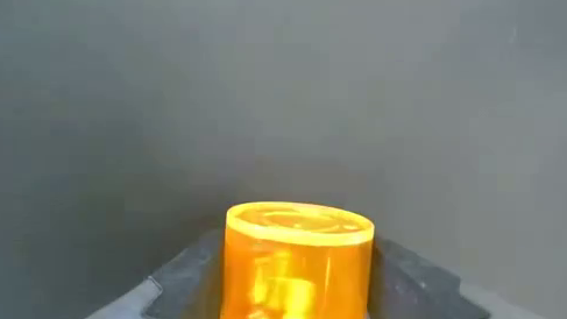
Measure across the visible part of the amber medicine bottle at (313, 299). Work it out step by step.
Actual size ≈ 3.5 cm
Opposite edges: (223, 292), (366, 304)
Size in pixels = √((366 − 223)² + (304 − 292)²) = 144 px
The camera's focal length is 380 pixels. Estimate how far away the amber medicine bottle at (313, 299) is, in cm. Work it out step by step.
Distance from the camera = focal length × actual size / size in pixels = 380 × 3.5 / 144 = 9.2 cm
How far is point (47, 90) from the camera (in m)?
0.110
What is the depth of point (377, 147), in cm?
14.6
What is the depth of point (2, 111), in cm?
10.6
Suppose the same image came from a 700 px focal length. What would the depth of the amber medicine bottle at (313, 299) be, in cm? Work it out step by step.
Distance from the camera = focal length × actual size / size in pixels = 700 × 3.5 / 144 = 17.0 cm
